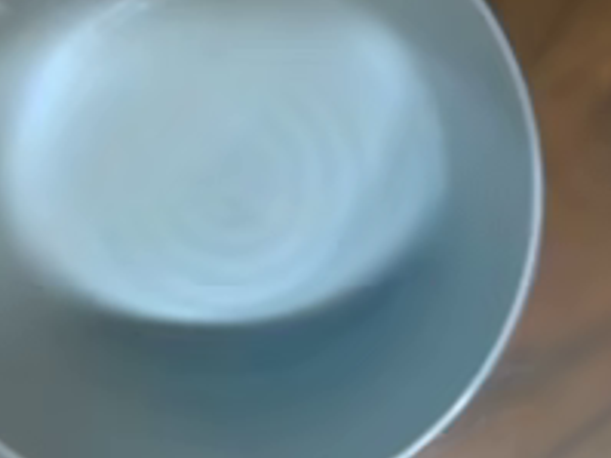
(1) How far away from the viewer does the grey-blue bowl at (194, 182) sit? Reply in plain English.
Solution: Roughly 222 millimeters from the viewpoint.
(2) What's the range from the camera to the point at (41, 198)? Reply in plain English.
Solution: Looks like 223 millimeters.
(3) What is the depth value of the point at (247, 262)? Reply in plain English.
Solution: About 223 millimeters.
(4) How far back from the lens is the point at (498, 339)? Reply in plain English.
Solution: Roughly 200 millimeters.
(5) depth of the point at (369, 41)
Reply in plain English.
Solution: I'd estimate 218 millimeters.
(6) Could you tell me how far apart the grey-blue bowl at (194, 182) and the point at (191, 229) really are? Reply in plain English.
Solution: That's roughly 10 millimeters.
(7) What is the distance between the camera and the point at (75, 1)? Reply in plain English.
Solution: Looks like 218 millimeters.
